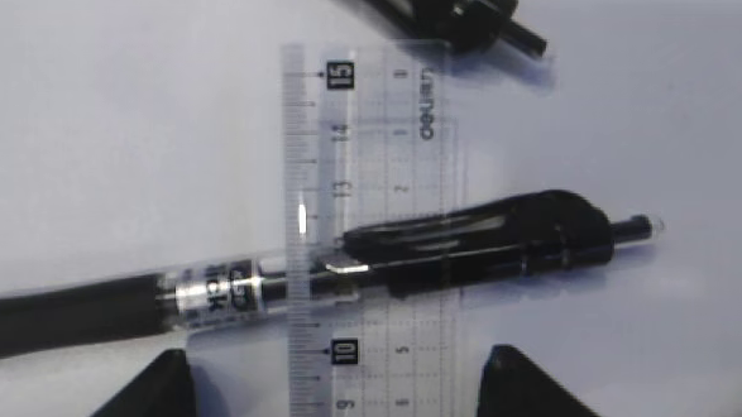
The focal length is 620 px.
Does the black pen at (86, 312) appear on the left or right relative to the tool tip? Left!
